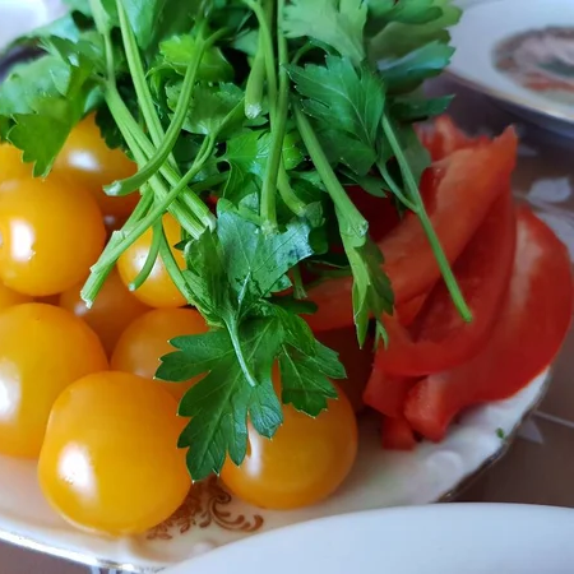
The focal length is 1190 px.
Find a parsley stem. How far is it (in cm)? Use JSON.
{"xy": [426, 221], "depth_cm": 23.7}
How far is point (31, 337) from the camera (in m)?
0.249
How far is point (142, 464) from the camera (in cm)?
23.2
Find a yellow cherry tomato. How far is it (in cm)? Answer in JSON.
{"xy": [114, 454], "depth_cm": 23.1}
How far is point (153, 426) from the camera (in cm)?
23.5
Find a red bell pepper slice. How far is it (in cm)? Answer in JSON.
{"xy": [448, 220], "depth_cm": 26.6}
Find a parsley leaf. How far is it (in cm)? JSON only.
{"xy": [241, 337], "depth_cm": 22.5}
